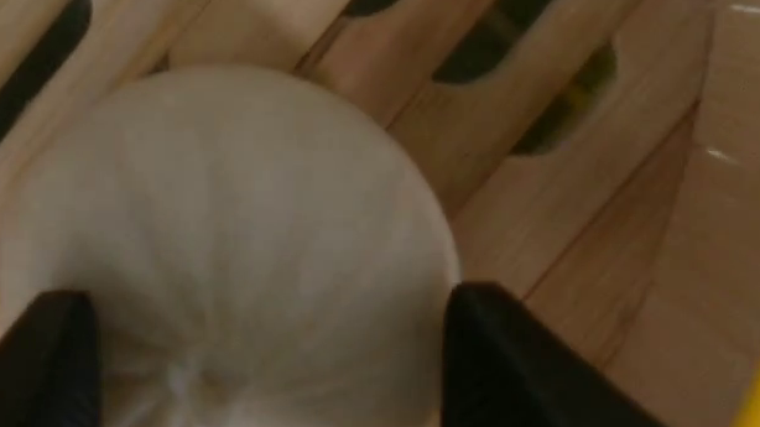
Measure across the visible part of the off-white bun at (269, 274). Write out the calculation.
True span ≈ 3.9 cm
Opposite edges: (105, 371), (425, 182)
Span in the image = √((425 - 105)² + (371 - 182)²) = 372 px
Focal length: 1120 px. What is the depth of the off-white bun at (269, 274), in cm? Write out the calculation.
Depth = focal length · true span / span in the image = 1120 · 3.9 / 372 = 11.7 cm
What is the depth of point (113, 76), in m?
0.151
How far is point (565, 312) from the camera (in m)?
0.147
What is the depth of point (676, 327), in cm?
13.5
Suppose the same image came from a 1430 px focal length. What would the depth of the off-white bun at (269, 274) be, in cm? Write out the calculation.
Depth = focal length · true span / span in the image = 1430 · 3.9 / 372 = 15.0 cm
